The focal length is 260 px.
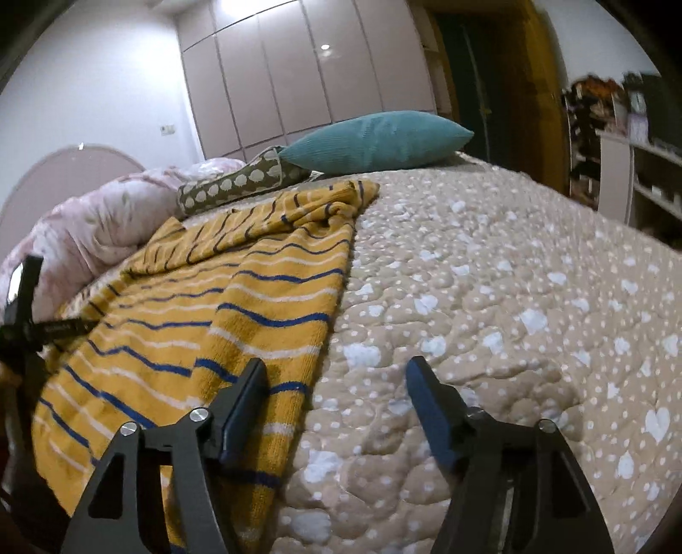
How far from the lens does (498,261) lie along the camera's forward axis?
0.155 metres

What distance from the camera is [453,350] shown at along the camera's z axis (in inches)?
4.31

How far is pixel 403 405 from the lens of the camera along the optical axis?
0.311 feet

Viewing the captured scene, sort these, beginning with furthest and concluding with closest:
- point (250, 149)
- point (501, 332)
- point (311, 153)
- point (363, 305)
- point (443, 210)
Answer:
1. point (250, 149)
2. point (311, 153)
3. point (443, 210)
4. point (363, 305)
5. point (501, 332)

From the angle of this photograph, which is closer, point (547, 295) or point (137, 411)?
point (137, 411)

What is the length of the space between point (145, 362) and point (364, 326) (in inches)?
5.53

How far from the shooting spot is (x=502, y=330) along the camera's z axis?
0.358ft

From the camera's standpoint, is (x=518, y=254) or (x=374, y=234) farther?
(x=374, y=234)

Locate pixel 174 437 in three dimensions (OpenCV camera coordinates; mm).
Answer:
(-49, 43, 59)

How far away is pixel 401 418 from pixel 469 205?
0.752 feet

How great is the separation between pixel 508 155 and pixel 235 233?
338.4 cm

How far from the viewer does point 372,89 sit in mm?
1604

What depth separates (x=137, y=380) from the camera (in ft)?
0.368

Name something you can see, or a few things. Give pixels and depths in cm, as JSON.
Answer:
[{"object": "wardrobe", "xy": [298, 73], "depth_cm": 156.3}, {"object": "beige quilt", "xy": [511, 307], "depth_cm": 11.9}]

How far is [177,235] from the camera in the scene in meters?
0.365

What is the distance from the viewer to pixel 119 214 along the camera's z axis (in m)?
0.517

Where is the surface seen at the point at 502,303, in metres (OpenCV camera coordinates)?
(0.091, 0.006, 0.123)

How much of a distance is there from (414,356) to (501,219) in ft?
0.606
